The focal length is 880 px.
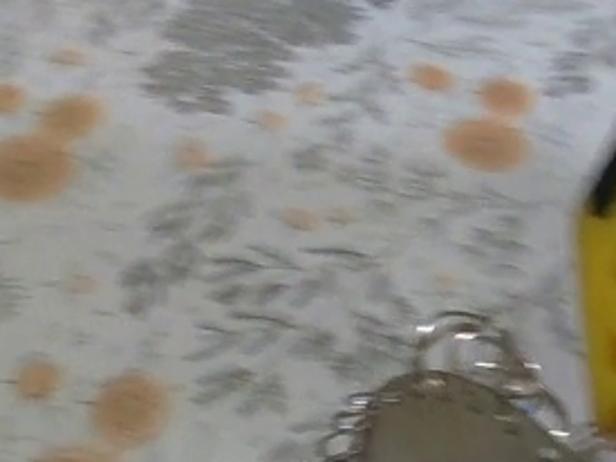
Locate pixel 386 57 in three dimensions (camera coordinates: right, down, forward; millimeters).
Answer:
(40, -92, 479)

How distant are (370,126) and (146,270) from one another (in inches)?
5.57

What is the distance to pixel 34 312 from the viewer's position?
1.116ft

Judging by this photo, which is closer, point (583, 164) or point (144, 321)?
point (144, 321)

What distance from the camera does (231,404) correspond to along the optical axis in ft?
1.05

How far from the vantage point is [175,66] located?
1.512 ft

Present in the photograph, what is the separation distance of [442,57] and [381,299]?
0.580 ft

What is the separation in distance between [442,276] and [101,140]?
0.17m

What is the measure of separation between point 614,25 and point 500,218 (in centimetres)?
18.0

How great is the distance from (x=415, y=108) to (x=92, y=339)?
0.21m

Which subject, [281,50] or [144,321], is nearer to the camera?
[144,321]

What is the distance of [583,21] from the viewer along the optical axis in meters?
0.52

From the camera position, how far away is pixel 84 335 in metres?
0.33

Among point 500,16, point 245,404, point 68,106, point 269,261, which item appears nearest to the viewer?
point 245,404

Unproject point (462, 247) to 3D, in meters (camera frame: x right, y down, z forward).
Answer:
(0.065, 0.008, 0.386)

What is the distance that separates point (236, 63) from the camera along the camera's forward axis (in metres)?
0.47

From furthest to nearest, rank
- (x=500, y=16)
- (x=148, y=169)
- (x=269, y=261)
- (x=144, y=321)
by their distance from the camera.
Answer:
1. (x=500, y=16)
2. (x=148, y=169)
3. (x=269, y=261)
4. (x=144, y=321)

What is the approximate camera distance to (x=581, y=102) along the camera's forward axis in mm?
466

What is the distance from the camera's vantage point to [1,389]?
1.027 ft

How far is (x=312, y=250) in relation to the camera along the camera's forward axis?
0.38 m

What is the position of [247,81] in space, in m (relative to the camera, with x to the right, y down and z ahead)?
(-0.032, -0.077, 0.456)

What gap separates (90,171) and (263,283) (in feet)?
0.34

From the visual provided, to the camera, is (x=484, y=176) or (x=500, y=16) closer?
(x=484, y=176)
